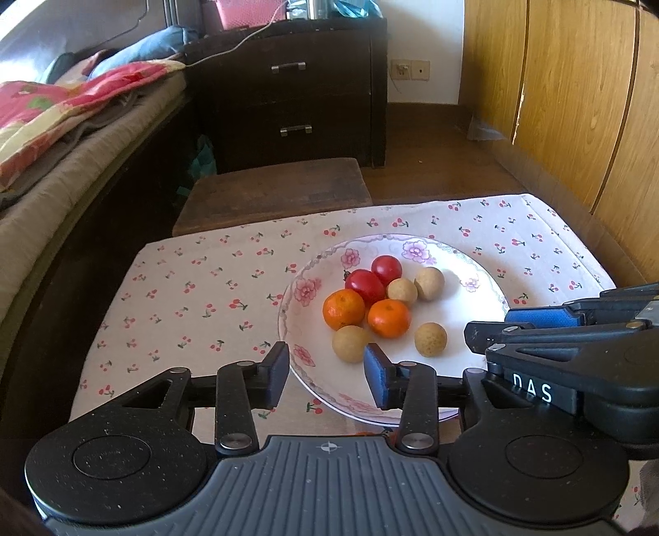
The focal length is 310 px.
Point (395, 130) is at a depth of 1191 millimeters.
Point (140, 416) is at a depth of 62 millimeters.
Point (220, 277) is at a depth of 320 millimeters.
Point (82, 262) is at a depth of 293 millimeters.
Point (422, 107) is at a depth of 1157 millimeters.
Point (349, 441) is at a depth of 61 millimeters.
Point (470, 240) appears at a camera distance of 331 millimeters.
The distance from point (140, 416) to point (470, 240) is 352 millimeters.
